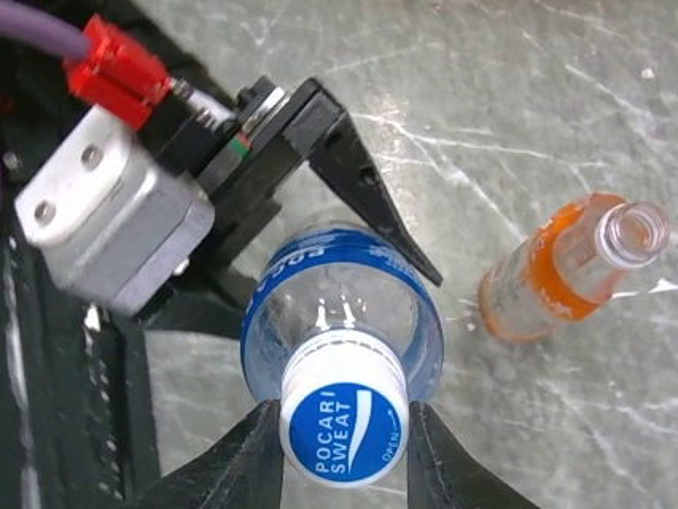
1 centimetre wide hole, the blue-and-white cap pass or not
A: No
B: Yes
A

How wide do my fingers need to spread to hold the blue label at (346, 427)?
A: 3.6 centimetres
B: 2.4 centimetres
B

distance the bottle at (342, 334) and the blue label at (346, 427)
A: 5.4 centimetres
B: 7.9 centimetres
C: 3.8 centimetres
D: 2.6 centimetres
D

